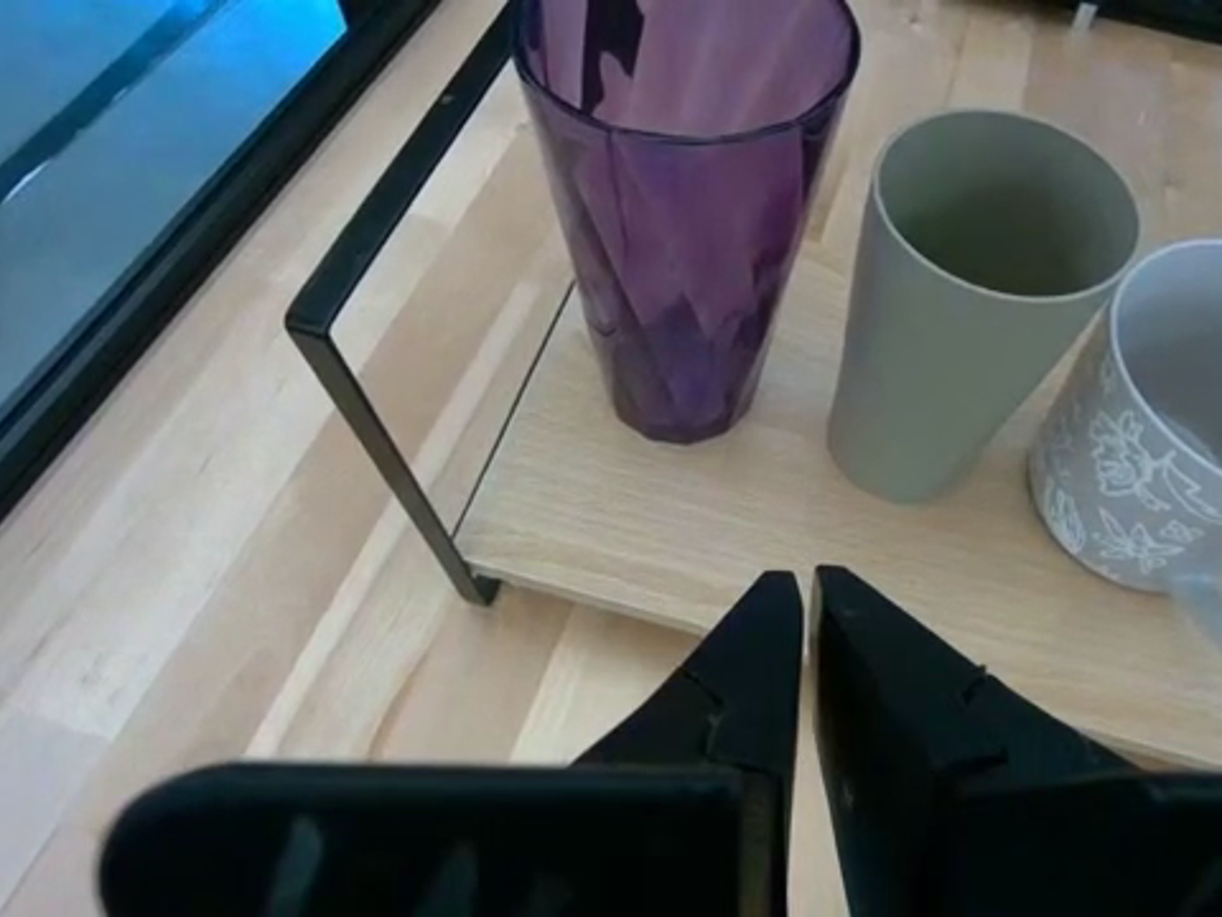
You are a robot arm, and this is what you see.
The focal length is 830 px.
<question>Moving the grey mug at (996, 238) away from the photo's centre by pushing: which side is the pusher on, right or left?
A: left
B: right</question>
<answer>A</answer>
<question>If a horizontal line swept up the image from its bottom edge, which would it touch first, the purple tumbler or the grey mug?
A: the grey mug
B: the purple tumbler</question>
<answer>A</answer>
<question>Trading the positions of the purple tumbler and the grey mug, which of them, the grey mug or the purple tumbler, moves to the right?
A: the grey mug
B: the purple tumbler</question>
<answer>B</answer>
